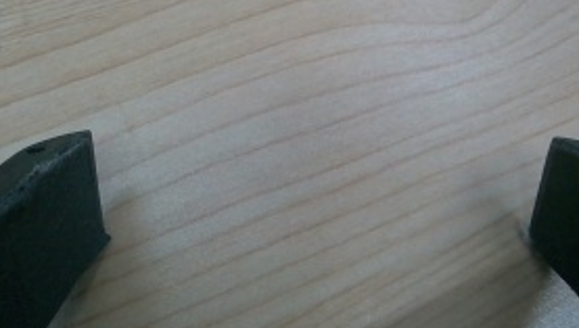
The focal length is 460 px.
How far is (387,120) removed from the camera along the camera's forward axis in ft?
0.374

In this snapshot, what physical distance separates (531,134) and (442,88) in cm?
2.5

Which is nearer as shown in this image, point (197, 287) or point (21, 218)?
point (21, 218)

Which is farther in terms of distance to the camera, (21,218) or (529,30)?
(529,30)

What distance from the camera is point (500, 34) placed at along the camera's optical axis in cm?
12.5

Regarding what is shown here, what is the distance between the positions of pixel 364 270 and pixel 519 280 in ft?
0.112

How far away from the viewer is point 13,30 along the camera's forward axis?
118 millimetres

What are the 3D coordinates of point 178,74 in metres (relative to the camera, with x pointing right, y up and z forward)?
(-0.029, 0.023, 0.116)

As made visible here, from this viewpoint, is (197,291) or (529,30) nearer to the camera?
(197,291)

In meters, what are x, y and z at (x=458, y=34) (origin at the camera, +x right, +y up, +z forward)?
(0.046, 0.036, 0.124)

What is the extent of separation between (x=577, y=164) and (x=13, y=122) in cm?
12.2

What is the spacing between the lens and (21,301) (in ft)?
0.214

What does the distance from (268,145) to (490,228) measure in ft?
0.179

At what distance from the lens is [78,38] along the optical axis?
118mm

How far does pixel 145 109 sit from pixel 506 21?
10.2 centimetres

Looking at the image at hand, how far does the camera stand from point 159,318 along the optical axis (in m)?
0.095

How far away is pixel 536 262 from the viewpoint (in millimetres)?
104

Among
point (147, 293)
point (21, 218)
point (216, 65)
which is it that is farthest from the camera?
point (216, 65)

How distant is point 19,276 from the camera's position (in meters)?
0.064

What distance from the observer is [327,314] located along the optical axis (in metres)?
0.097

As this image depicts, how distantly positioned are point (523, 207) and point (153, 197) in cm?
8.6

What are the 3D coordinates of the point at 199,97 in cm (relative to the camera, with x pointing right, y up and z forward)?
(-2.3, 1.7, 11.4)

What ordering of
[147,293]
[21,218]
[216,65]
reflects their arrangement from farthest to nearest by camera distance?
[216,65]
[147,293]
[21,218]
